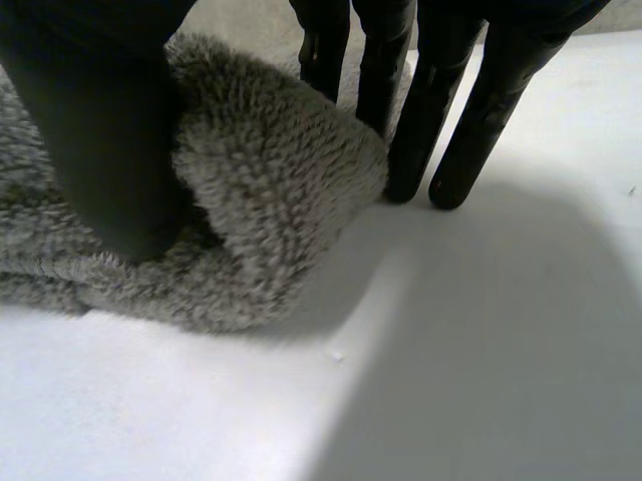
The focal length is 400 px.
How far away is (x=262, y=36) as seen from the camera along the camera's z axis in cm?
75.6

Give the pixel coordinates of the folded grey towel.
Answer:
(272, 180)
